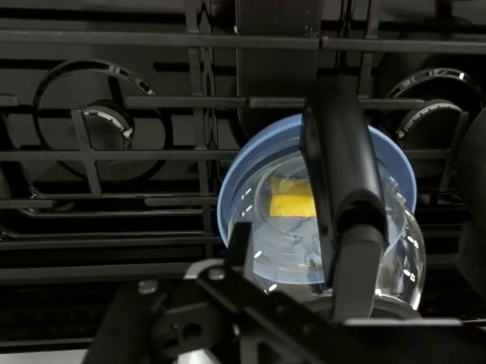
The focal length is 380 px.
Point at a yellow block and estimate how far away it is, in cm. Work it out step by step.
Pixel: (293, 205)
Opposite edges: (292, 216), (293, 179)
Size in the image = √((293 - 292)² + (216 - 179)²) = 37 px
Real size ≈ 3.5 cm
Distance from the camera = focal length · real size / size in the image = 380 · 3.5 / 37 = 35.9 cm
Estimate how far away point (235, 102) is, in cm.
34.1
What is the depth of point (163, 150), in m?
0.360
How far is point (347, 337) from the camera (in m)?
0.079
